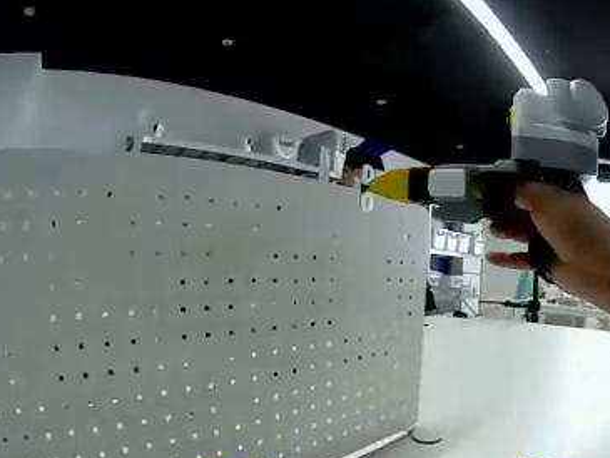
Operator: Is the point at (410, 248) less than 20 cm away from where the picture was taken?
Robot: no
Operator: What depth would a depth sensor at the camera report for the point at (336, 378)? Use a full sentence.
Robot: The image puts the point at (336, 378) at a depth of 41.3 cm.
Operator: Estimate how far from the lens the point at (492, 433) is. Use a full sentence.
Robot: The estimated depth of the point at (492, 433) from the camera is 44.8 cm.
Operator: Is the point at (151, 396) or is the point at (555, 244) the farther one from the camera? Use a full sentence.
Robot: Between the point at (151, 396) and the point at (555, 244), the greater distance from the camera belongs to the point at (151, 396).
Operator: Checking: how far is the point at (266, 112) from my camera right now? Use a full sentence.
Robot: In camera coordinates, the point at (266, 112) has a depth of 331.2 cm.
Operator: How far from the camera would you say the point at (325, 320) is? Use a full sentence.
Robot: Measured from the camera, the point at (325, 320) is 41.0 cm away.
Operator: distance from the point at (555, 244) to the point at (336, 378)? Use a full sentence.
Robot: In the real scene, the point at (555, 244) and the point at (336, 378) are separated by 31.4 cm, point to point.
